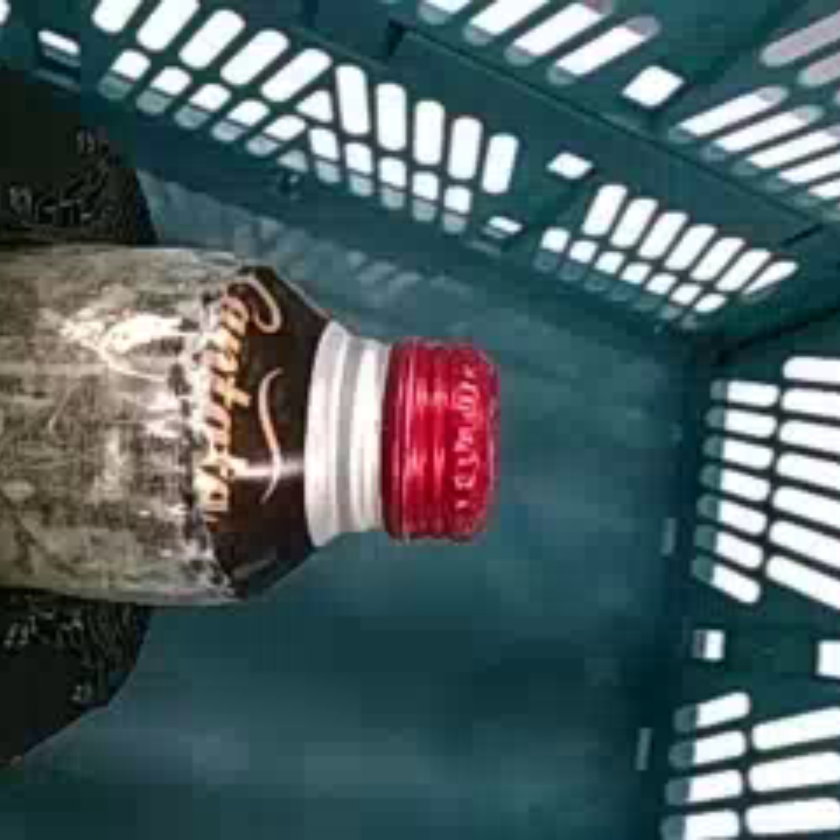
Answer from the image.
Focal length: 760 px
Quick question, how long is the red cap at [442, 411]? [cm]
3.9 cm
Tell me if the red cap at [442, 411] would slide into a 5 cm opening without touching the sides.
yes
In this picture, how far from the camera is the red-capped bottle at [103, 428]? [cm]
13.8 cm
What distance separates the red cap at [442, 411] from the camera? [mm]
148 mm
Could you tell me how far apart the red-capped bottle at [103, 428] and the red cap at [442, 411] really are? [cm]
6.3 cm
